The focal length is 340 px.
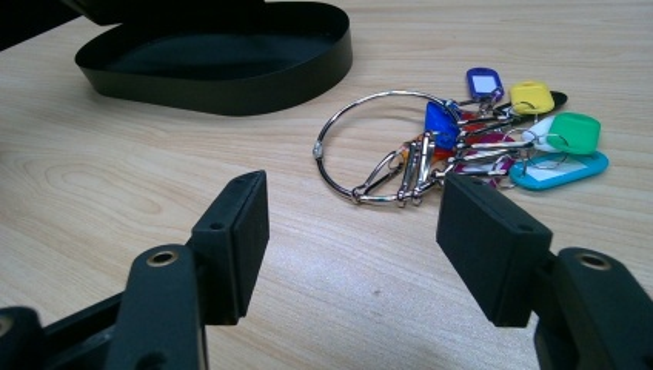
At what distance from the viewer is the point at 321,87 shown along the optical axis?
0.833 feet

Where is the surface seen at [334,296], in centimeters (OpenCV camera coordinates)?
(0.4, 4.6, 13.9)

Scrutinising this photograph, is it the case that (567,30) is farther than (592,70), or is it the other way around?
(567,30)

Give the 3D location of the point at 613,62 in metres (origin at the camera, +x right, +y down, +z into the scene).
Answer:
(0.200, -0.086, 0.230)

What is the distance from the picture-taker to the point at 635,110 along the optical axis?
0.19m

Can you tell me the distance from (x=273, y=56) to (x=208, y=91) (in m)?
0.10

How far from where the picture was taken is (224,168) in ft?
0.70

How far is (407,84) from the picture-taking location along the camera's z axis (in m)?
0.25

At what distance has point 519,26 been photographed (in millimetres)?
291

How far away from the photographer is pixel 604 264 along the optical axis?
0.07 meters

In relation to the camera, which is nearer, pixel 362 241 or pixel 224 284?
pixel 224 284

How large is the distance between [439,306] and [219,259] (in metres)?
0.10

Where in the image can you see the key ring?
(385, 145)

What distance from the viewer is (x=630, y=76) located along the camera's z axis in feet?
0.71

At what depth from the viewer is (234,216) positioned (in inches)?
2.99

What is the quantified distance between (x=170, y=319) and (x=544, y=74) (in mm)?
272

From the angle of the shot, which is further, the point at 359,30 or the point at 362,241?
the point at 359,30

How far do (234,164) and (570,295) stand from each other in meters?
0.19
